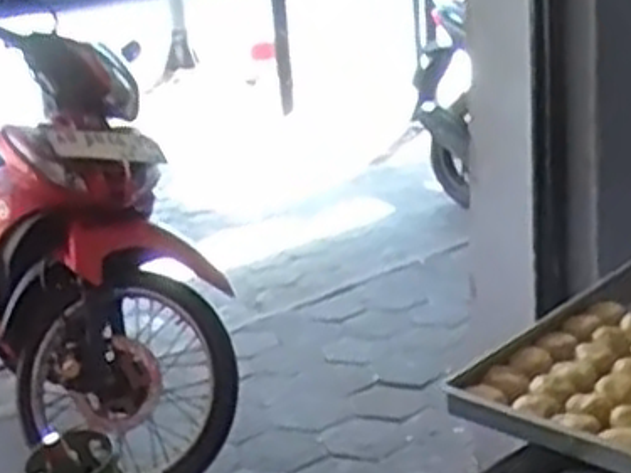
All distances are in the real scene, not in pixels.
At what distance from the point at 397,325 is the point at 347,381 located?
0.279m

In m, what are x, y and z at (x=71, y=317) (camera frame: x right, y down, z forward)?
(-0.533, 0.177, 2.344)

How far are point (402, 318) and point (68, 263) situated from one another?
98.4cm

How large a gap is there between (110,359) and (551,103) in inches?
42.06

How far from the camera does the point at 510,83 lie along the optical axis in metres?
1.923

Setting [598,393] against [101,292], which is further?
[101,292]

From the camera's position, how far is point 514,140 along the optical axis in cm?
196.7

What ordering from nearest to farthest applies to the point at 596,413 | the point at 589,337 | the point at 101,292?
the point at 596,413 → the point at 589,337 → the point at 101,292

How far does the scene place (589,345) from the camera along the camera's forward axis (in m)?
1.020

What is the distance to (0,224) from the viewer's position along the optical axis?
7.663ft

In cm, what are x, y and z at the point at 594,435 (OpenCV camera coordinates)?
(21.8, 15.6, 88.4)

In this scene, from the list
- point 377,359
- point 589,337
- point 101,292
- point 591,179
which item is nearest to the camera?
point 589,337

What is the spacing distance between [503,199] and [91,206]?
85.9 centimetres

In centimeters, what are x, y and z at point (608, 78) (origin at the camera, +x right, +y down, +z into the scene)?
(44.7, -24.4, 171.4)

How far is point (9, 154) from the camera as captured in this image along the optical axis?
229.6 cm

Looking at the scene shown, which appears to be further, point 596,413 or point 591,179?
point 591,179

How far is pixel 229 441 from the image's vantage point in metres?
2.464

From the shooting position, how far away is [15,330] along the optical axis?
257.3cm

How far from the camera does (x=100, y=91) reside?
90.25 inches

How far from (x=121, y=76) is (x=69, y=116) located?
14.6cm

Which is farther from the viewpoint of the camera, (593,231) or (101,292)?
(101,292)

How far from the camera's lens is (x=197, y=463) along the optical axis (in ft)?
7.751

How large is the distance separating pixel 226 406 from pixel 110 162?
0.621m
